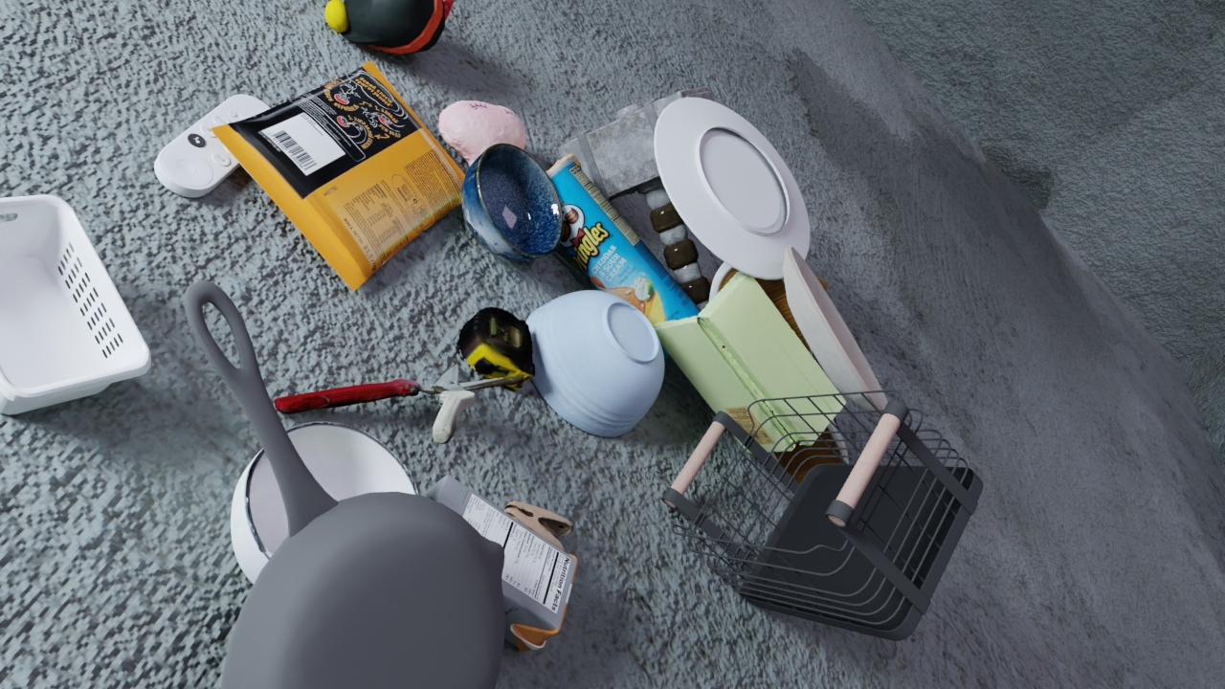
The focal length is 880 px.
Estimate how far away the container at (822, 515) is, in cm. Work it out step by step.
Edges: (699, 440), (948, 562)
True span ≈ 24.2 cm
Apparent span = √((948 - 699)² + (562 - 440)²) = 277 px
Distance = focal length × true span / apparent span = 880 × 24.2 / 277 = 76.9 cm
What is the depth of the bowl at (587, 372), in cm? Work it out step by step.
Edges: (596, 289), (596, 436)
True span ≈ 14.0 cm
Apparent span = 436 - 289 = 147 px
Distance = focal length × true span / apparent span = 880 × 14.0 / 147 = 83.8 cm
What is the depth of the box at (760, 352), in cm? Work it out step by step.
Edges: (705, 305), (810, 445)
True span ≈ 17.5 cm
Apparent span = √((810 - 705)² + (445 - 305)²) = 175 px
Distance = focal length × true span / apparent span = 880 × 17.5 / 175 = 88.0 cm
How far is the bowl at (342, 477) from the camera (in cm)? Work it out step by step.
Edges: (233, 553), (400, 462)
True span ≈ 12.0 cm
Apparent span = √((400 - 233)² + (553 - 462)²) = 190 px
Distance = focal length × true span / apparent span = 880 × 12.0 / 190 = 55.6 cm
